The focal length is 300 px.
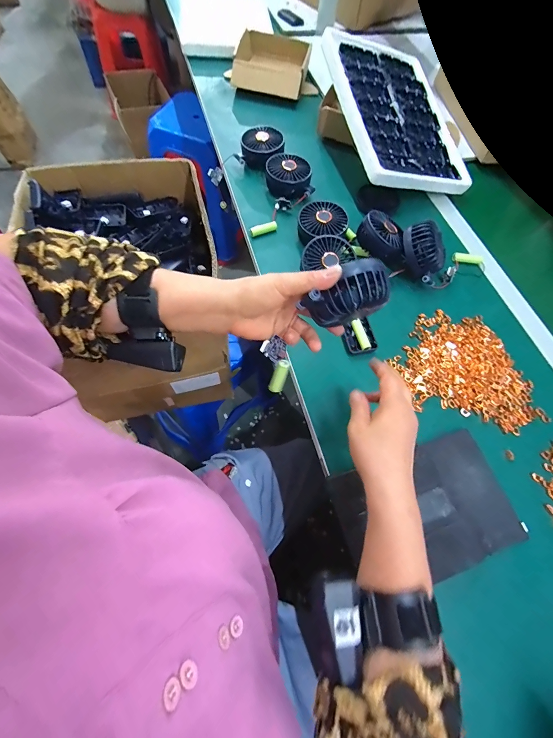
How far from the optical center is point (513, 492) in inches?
15.18

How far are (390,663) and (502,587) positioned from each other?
23.5cm

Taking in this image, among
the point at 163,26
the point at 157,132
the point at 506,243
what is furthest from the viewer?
the point at 163,26

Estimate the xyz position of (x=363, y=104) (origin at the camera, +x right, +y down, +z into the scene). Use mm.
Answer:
(161, -489, 550)

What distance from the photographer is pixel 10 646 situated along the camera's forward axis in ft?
0.38

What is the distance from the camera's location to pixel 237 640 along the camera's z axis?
0.704 ft

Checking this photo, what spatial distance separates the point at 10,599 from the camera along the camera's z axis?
121mm

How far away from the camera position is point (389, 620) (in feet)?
0.73

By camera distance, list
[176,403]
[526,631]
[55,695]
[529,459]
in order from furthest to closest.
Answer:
1. [176,403]
2. [529,459]
3. [526,631]
4. [55,695]

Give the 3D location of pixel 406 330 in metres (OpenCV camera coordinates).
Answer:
(0.207, -0.062, 0.474)

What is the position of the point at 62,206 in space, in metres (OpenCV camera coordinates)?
(-0.351, -0.267, 0.488)

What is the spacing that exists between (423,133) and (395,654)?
0.80 metres

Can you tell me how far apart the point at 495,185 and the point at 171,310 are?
0.84m

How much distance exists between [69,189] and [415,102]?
27.01 inches

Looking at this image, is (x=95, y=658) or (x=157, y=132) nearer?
(x=95, y=658)

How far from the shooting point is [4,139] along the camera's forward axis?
1.40m

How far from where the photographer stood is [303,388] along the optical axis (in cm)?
43.5

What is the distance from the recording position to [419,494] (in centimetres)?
35.8

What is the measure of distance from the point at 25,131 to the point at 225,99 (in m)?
1.42

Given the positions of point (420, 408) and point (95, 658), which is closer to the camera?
point (95, 658)

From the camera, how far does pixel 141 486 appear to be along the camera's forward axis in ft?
0.65

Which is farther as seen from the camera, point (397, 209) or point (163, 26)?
point (163, 26)

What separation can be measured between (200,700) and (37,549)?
0.426 ft
